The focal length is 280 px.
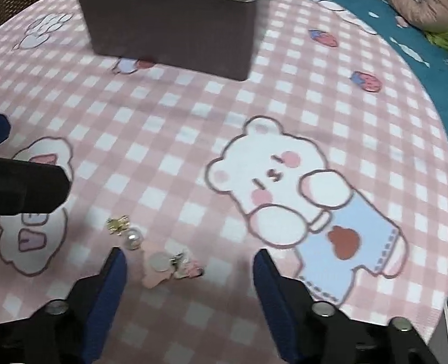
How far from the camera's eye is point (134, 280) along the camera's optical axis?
0.434ft

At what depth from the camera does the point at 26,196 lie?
0.075m

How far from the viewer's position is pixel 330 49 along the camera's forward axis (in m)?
0.236

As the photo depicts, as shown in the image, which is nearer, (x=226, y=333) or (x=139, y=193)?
(x=226, y=333)

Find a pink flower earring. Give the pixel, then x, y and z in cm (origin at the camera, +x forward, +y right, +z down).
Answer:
(171,268), at (13.7, -2.6, 4.4)

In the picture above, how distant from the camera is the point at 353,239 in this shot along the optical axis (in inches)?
5.90

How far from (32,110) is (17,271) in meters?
0.130

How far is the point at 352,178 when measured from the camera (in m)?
0.169

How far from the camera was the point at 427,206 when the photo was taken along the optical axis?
16.3 cm

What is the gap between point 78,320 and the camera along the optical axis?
0.212 ft

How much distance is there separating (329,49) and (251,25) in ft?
0.375

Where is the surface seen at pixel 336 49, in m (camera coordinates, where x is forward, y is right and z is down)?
(0.237, 0.111, -0.125)

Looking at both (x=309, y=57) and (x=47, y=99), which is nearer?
(x=47, y=99)

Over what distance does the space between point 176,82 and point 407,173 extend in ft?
0.602

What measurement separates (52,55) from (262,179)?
22.8 cm

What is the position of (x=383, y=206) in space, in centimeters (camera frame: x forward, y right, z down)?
(16.1, 10.3, 1.5)

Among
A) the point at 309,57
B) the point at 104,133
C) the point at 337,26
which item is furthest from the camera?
the point at 337,26

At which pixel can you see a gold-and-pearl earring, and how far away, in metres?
(125, 231), 0.144 metres

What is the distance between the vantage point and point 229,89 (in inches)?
7.84
